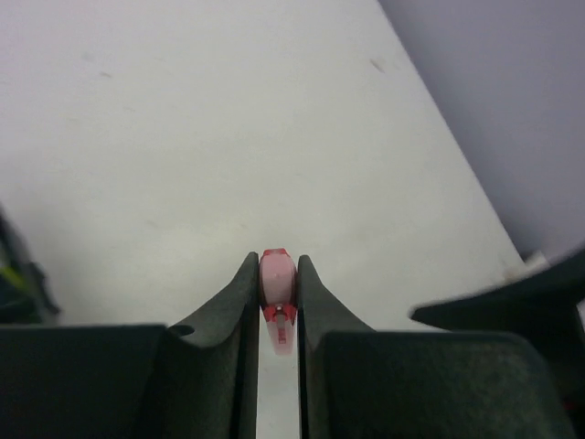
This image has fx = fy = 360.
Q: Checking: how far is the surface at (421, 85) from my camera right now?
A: about 67.4 cm
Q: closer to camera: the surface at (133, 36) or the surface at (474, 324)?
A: the surface at (474, 324)
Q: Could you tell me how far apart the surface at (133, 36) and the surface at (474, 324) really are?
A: about 48.1 cm
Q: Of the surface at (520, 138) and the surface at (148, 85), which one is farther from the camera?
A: the surface at (520, 138)
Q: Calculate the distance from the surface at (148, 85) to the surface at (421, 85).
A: about 49.3 cm
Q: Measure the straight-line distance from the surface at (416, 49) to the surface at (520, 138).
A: about 26.6 cm
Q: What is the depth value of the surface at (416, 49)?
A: about 71.0 cm
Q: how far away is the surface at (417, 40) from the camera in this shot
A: about 70.5 cm
